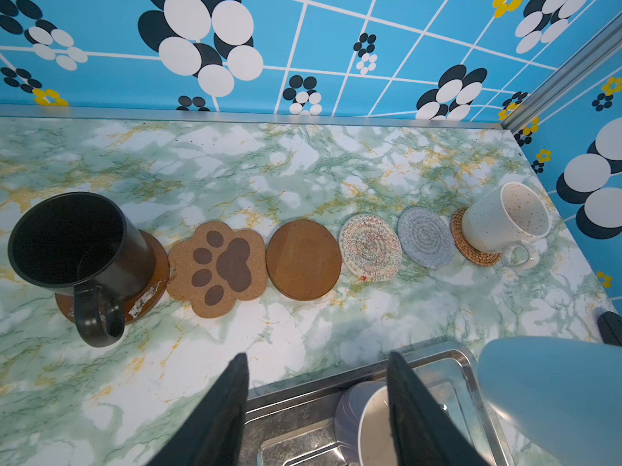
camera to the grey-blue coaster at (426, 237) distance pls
approximately 44.4 centimeters
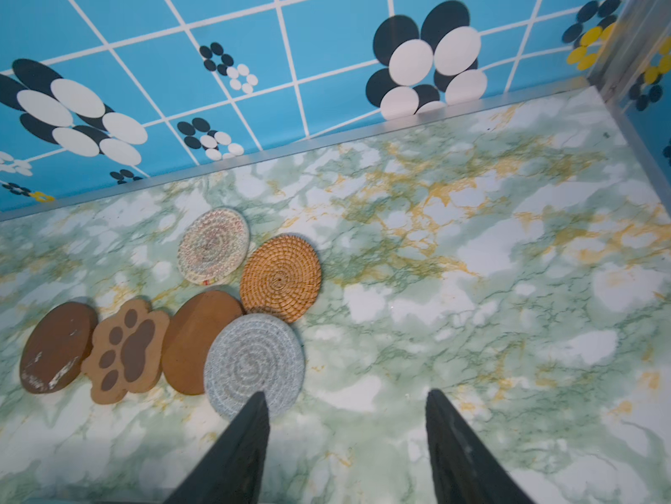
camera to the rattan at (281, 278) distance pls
approximately 34.0 centimeters
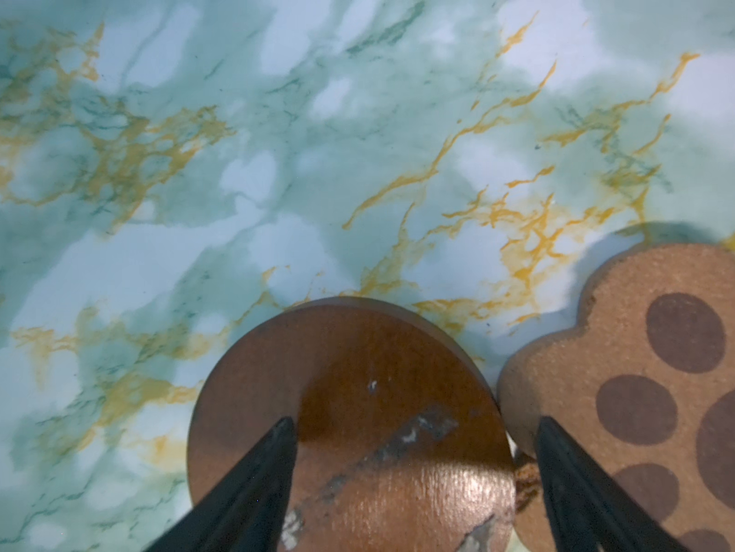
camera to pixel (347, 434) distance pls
approximately 10.3 centimeters
